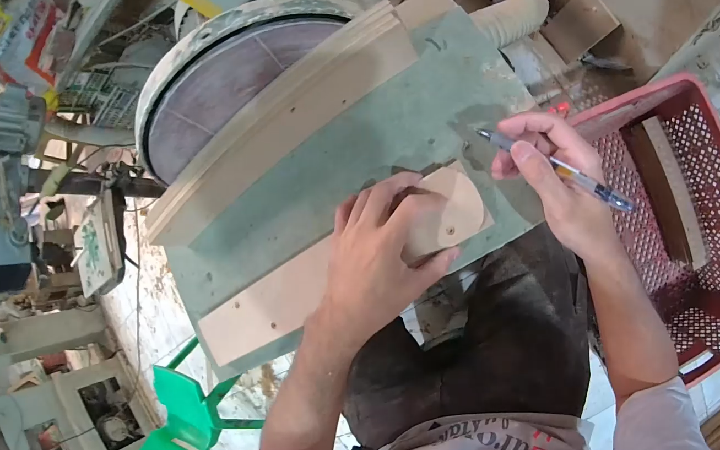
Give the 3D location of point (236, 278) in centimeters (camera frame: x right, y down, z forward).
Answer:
(-15.5, 6.4, 39.8)

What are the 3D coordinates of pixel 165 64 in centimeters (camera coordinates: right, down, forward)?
(-16.9, -13.3, 22.9)

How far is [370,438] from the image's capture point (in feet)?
1.433

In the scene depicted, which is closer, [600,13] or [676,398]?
[676,398]

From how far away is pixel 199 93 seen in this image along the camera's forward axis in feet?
0.865

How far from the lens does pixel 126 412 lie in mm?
1385

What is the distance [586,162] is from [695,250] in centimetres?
72.9

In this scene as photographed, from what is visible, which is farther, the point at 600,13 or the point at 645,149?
the point at 645,149

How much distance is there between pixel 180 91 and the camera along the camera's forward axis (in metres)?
0.248

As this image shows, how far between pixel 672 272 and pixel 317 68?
99.7 cm

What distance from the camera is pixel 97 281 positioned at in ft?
2.475

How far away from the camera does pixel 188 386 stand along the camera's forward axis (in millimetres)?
888

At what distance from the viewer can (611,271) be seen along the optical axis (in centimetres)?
21.8

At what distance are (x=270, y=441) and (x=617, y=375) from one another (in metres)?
0.385

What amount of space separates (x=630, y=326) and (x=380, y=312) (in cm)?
23.0

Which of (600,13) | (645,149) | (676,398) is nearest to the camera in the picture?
(676,398)

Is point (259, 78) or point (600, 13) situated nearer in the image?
point (259, 78)

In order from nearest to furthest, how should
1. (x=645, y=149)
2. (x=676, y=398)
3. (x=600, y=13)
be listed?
(x=676, y=398), (x=600, y=13), (x=645, y=149)

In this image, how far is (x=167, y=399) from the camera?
3.082 feet

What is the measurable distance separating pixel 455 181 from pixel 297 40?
191mm

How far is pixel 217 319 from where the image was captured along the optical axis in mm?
392

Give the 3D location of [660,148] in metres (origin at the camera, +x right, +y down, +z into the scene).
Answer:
(0.702, -0.191, 0.552)

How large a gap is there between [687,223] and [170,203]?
3.330 ft
